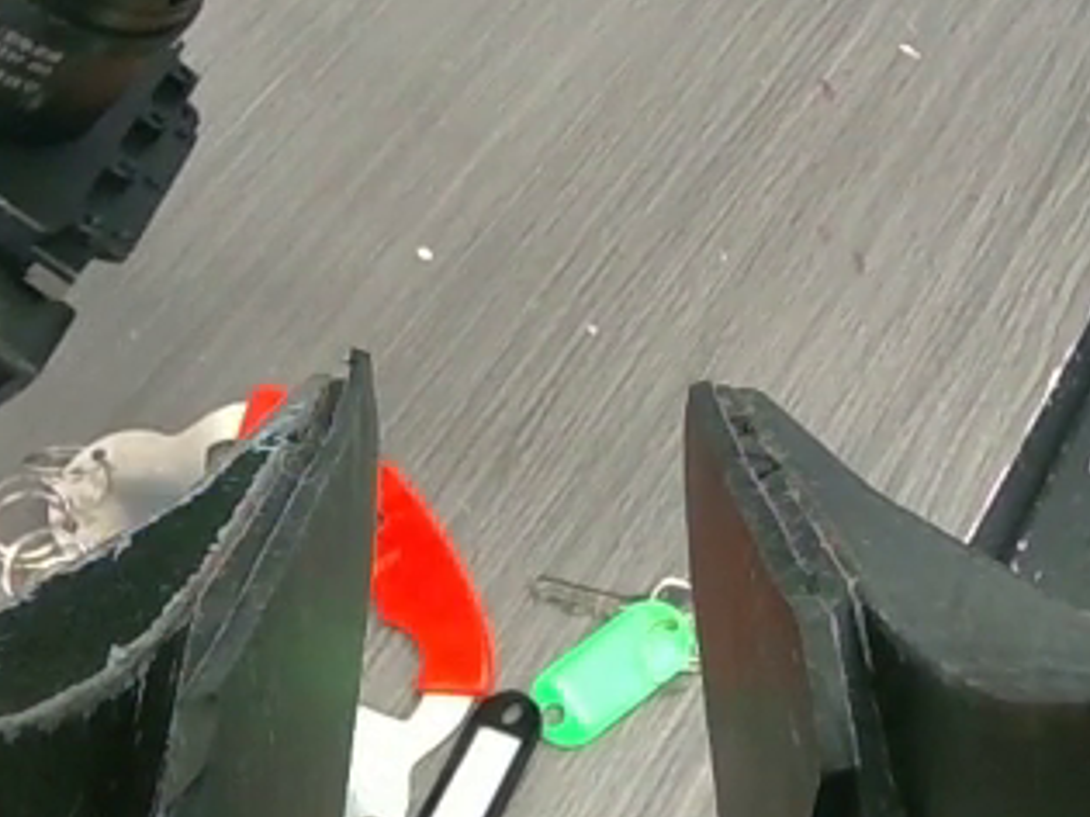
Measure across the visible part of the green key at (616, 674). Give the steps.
Actual size ≈ 2.1 cm
Endpoints: (589, 635), (637, 703)
Size in pixels = sqrt((637 - 589)^2 + (703 - 635)^2) = 83 px
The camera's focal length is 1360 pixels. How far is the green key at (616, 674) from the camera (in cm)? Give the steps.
Depth = focal length * actual size / size in pixels = 1360 * 2.1 / 83 = 34.4 cm
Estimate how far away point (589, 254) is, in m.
0.438
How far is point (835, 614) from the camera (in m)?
0.084
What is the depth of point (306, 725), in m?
0.103
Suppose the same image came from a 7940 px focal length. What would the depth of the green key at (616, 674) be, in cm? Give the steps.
Depth = focal length * actual size / size in pixels = 7940 * 2.1 / 83 = 200.9 cm
